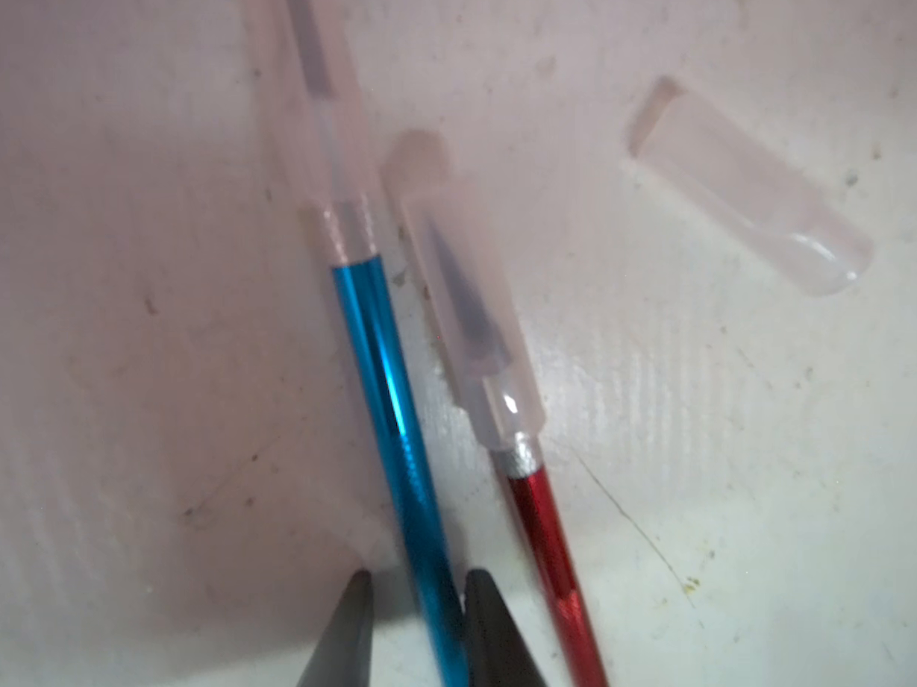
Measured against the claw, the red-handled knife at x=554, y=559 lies right.
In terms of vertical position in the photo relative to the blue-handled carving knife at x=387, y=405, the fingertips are further down.
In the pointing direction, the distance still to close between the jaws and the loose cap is 2.5 centimeters.
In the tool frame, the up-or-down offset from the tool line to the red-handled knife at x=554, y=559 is 0.5 centimeters up.
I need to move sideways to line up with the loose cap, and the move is 5.6 centimeters to the right.
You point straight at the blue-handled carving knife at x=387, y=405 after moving 0.5 centimeters to the left and 3.9 centimeters up.
